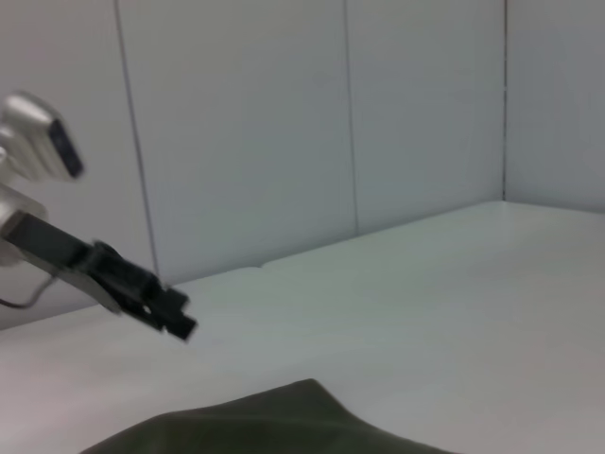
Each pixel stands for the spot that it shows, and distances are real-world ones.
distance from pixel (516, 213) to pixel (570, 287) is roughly 17 in
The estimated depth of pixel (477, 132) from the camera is 47 in.
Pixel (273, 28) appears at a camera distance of 36 in.
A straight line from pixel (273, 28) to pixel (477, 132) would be 20 in long.
